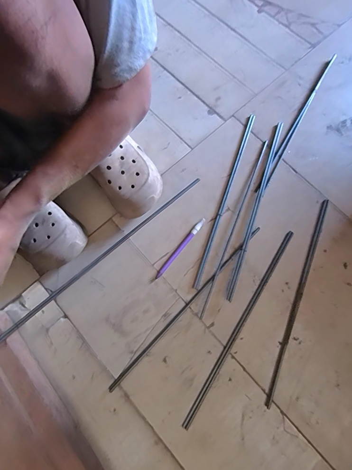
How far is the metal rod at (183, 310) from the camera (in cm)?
49.2
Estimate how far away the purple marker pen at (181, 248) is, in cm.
51.8
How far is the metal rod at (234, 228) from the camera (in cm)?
52.9
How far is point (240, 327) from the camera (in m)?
0.479
